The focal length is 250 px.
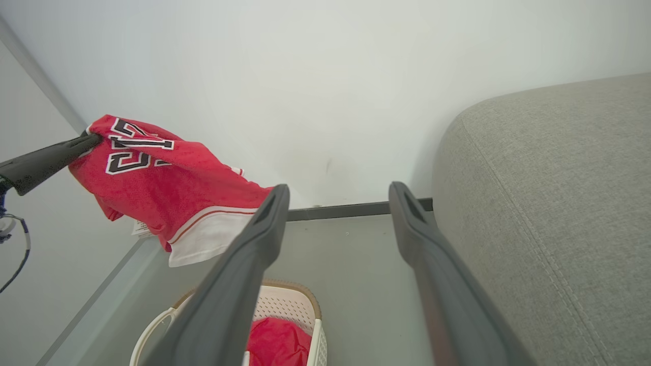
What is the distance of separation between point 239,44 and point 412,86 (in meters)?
0.328

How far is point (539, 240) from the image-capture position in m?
0.205

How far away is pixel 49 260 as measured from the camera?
0.522 meters

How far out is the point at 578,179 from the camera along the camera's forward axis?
0.215 m

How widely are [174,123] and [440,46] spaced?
58.8 cm

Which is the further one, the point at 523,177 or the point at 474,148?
the point at 474,148

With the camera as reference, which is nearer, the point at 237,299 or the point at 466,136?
the point at 237,299

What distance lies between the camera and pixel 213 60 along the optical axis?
1.585ft

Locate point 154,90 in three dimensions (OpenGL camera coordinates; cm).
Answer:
(-37.8, 19.8, -54.2)

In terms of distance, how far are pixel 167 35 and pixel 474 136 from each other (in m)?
0.560

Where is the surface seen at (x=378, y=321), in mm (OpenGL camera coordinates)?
(104, -281, -496)

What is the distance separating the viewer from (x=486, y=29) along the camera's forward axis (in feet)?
1.271

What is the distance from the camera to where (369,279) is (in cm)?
57.0

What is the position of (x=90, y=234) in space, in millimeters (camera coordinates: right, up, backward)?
(-595, -137, -609)

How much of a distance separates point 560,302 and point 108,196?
0.389 metres

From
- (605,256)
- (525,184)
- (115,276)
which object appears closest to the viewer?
(605,256)

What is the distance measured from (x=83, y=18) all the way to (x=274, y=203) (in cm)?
66.6

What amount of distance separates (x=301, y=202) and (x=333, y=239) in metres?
0.137

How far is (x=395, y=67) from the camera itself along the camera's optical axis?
44.5 cm

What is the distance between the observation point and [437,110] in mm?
487

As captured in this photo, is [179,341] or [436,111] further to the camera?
[436,111]

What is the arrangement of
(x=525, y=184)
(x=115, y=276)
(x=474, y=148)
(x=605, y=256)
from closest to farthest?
(x=605, y=256) → (x=525, y=184) → (x=474, y=148) → (x=115, y=276)

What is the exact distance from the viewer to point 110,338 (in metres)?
0.591
